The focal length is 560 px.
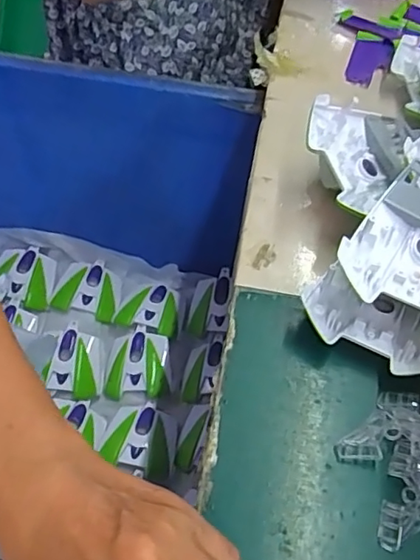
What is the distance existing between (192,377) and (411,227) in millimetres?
456

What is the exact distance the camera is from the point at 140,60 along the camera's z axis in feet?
2.320

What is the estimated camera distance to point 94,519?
9.02 inches

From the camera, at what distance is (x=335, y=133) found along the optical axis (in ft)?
1.371

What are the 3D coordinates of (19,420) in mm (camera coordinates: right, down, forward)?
(-89, 66, 261)

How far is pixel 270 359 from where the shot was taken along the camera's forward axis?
36.7 centimetres

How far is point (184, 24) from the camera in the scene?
2.315 ft

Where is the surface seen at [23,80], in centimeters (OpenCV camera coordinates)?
(-20.0, -21.2, 63.6)

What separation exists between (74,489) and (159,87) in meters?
0.472

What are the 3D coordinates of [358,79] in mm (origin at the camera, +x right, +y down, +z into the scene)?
(140, -186, 533)

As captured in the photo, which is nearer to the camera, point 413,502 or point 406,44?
point 413,502

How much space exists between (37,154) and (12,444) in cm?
53.7

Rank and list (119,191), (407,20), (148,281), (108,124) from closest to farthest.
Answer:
(407,20) < (108,124) < (119,191) < (148,281)

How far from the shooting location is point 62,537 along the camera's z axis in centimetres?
22.5

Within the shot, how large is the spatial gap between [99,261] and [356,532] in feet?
2.082

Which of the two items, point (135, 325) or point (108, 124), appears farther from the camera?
point (135, 325)

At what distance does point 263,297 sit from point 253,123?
29.1 centimetres

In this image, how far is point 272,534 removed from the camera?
0.299m

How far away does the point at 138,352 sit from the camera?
2.499 ft

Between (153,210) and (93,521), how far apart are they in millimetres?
557

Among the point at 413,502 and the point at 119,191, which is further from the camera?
the point at 119,191

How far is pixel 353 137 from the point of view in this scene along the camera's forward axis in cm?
43.4

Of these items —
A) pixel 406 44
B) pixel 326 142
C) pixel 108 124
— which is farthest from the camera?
pixel 108 124
